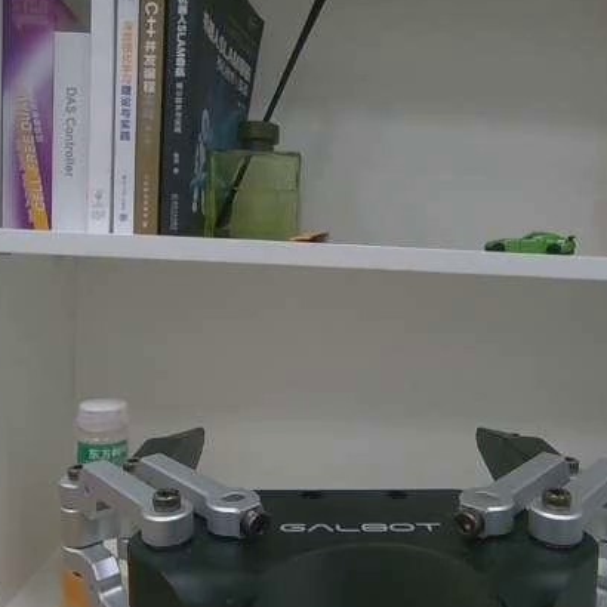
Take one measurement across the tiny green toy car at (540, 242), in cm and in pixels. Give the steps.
Real span ~ 7.5 cm
Edges: (489, 242), (575, 242)
Apparent span = 575 - 489 = 86 px
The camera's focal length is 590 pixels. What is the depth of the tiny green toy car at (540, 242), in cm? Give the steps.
Distance from the camera = focal length * real span / apparent span = 590 * 7.5 / 86 = 51.5 cm
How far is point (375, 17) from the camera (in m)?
0.669
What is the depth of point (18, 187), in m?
0.495
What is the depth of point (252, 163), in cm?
55.4
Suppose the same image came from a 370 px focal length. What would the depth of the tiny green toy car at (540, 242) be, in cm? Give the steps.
Distance from the camera = focal length * real span / apparent span = 370 * 7.5 / 86 = 32.3 cm
